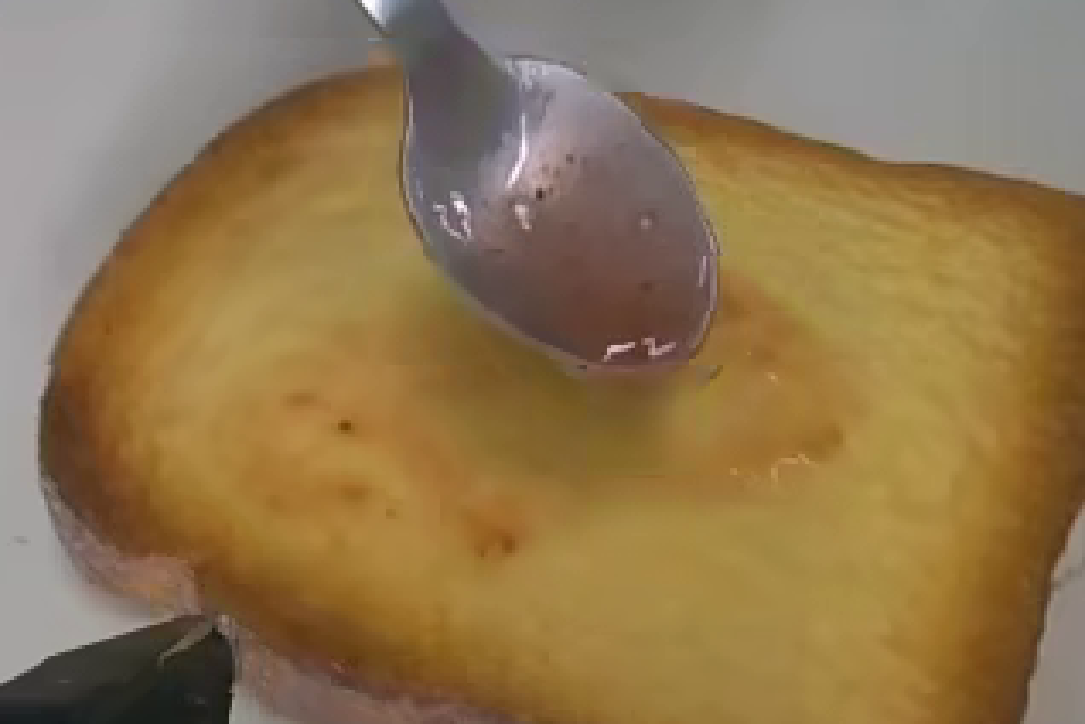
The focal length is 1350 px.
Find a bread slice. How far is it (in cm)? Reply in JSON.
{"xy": [735, 595], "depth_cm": 15.1}
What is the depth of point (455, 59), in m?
0.146
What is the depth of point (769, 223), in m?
0.183
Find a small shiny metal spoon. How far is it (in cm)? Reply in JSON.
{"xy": [554, 206], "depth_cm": 15.0}
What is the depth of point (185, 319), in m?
0.178
